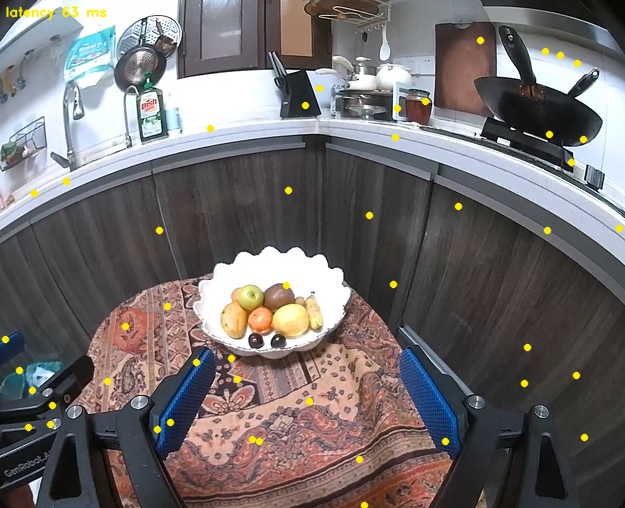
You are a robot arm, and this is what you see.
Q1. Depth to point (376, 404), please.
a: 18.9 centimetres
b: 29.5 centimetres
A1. b: 29.5 centimetres

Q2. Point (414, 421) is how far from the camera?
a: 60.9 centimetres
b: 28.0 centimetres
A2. b: 28.0 centimetres

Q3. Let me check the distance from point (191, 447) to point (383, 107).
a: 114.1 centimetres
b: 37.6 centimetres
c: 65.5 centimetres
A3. a: 114.1 centimetres

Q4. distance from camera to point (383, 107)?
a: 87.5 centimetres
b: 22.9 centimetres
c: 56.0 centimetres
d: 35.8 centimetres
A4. a: 87.5 centimetres

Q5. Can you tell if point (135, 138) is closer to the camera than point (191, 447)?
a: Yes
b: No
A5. b: No

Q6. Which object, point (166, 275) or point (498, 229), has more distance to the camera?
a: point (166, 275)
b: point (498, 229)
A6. a: point (166, 275)

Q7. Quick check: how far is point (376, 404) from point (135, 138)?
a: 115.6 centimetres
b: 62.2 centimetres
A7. a: 115.6 centimetres

